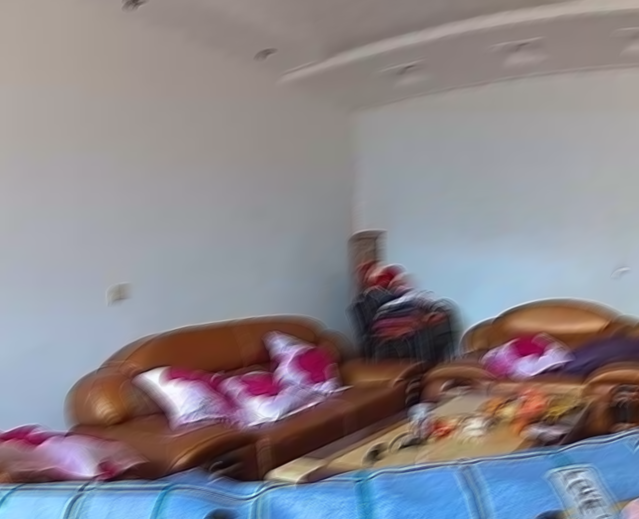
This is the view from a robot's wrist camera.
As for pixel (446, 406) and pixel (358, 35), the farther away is pixel (358, 35).
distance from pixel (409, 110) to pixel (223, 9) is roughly 7 feet
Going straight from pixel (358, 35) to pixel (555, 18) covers 5 feet.
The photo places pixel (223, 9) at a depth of 10 feet.
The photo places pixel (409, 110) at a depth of 15 feet.
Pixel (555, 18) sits 10 feet from the camera.
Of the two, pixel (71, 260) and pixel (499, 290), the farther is pixel (499, 290).
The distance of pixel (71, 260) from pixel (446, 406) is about 7 feet.
